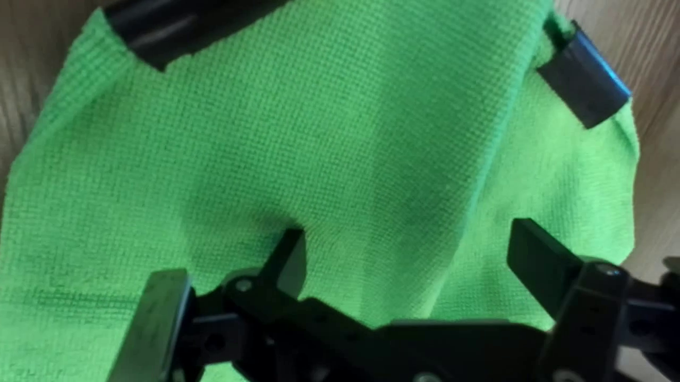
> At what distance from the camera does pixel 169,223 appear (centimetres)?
13.4
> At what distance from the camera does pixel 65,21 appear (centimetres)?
10.3
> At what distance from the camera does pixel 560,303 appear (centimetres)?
12.8
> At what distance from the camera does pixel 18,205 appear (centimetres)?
11.6
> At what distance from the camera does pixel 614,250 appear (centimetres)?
19.4
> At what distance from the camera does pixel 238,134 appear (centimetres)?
12.4
